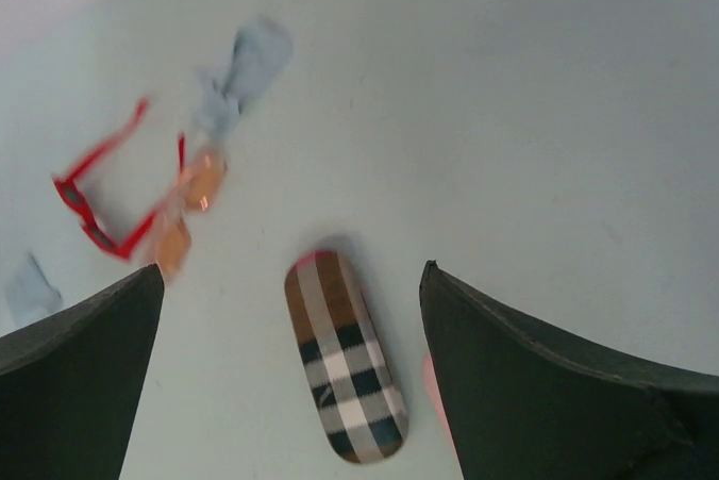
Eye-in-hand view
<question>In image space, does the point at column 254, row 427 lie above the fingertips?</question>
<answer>No.</answer>
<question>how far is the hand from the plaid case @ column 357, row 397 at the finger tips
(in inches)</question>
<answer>Around 8.0 inches.</answer>
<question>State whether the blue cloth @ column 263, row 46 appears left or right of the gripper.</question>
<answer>Left.</answer>
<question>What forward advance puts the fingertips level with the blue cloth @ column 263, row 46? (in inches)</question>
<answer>Around 14.2 inches.</answer>
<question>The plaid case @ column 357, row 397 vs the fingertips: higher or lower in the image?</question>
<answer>Lower.</answer>
